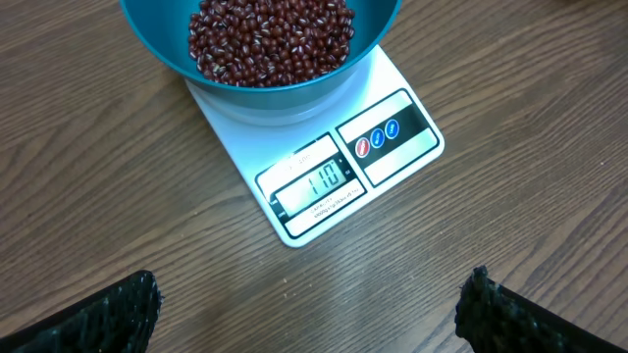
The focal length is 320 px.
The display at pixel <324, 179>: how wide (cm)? 1.9 cm
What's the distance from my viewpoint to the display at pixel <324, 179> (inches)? 9.5 in
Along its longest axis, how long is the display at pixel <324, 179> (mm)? 51 mm
